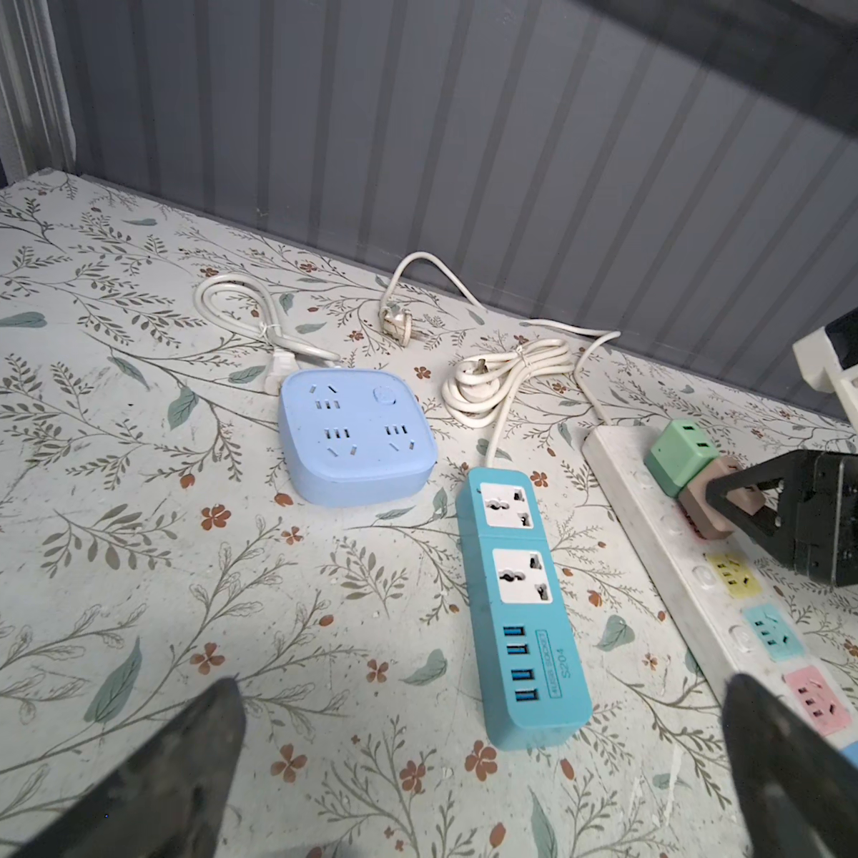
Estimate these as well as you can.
Query: If the photo were mistakenly rotated 180 degrees and then flipped left-to-right, which side of centre would the white power strip located at (703, 576) be on, right or left?
Result: right
Query: Viewing this photo the right way up, on which side of the white power strip located at (703, 576) does the teal power strip located at (535, 695) appear: left or right?
Result: left
